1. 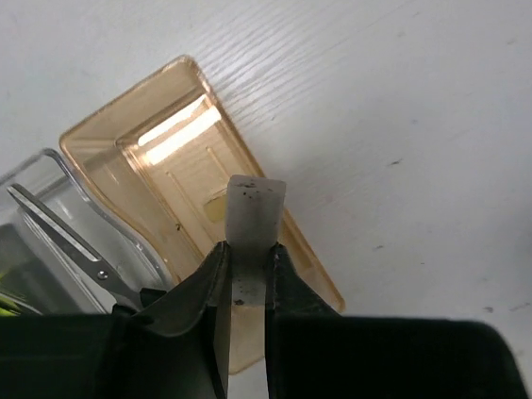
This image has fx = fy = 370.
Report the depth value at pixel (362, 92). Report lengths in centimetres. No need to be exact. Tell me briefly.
Estimated at 25 cm.

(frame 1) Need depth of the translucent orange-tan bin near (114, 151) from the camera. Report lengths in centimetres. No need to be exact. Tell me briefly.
Somewhere near 25 cm.

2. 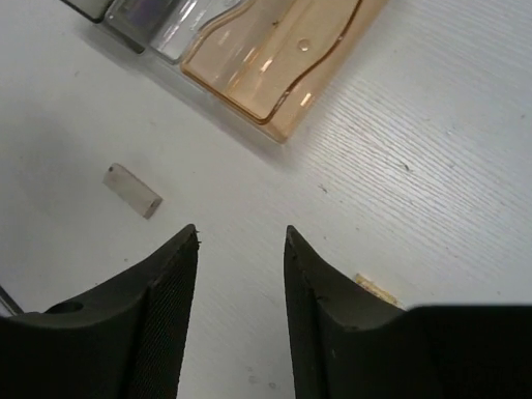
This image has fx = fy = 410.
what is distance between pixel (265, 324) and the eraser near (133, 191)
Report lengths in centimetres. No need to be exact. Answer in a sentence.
That's roughly 15 cm.

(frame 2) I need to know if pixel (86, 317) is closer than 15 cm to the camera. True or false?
True.

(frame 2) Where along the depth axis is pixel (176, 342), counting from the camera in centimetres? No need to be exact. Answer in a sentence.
The depth is 11 cm.

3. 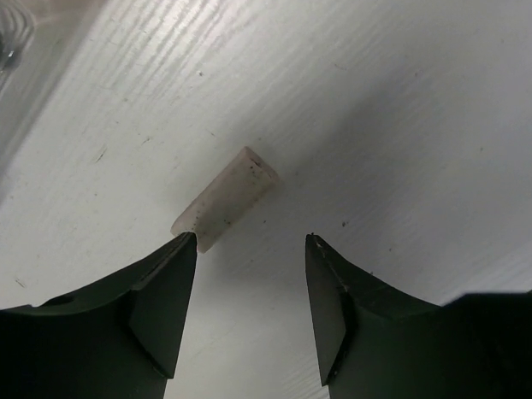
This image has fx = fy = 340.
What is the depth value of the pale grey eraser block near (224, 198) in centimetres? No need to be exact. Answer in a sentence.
It's roughly 15 cm from the lens.

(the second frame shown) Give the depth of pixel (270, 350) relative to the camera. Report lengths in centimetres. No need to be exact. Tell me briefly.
Estimated at 31 cm.

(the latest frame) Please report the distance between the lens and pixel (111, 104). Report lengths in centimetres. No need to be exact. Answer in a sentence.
It's roughly 14 cm from the lens.

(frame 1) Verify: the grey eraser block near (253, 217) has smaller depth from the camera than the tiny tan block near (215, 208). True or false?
True.

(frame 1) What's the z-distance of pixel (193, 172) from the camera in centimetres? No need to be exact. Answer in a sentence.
Its depth is about 25 cm.

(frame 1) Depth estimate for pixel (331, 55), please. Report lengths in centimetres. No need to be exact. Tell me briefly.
Approximately 25 cm.

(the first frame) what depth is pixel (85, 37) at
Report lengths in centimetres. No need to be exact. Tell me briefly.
Maybe 24 cm.

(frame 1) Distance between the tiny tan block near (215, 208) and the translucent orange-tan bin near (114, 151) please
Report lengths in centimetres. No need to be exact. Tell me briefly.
8 cm

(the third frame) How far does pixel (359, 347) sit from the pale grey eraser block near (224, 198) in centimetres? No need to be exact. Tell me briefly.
10 cm

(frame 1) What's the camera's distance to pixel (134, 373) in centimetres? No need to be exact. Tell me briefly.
Maybe 4 cm.

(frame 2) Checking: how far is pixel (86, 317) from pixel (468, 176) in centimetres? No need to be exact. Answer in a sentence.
The distance is about 28 cm.

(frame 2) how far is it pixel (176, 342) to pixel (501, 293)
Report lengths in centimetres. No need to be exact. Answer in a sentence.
The distance is about 24 cm.

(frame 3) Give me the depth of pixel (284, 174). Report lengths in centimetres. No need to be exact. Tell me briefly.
16 cm or so.

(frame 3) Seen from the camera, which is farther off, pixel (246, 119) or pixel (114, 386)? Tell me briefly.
pixel (246, 119)

